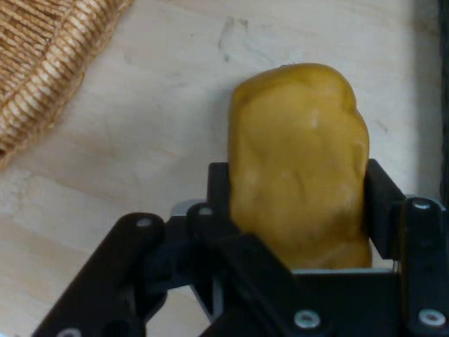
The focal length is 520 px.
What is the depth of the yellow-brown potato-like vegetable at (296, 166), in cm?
17.1
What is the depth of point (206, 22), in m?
0.245
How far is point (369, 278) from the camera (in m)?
0.118
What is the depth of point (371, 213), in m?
0.168
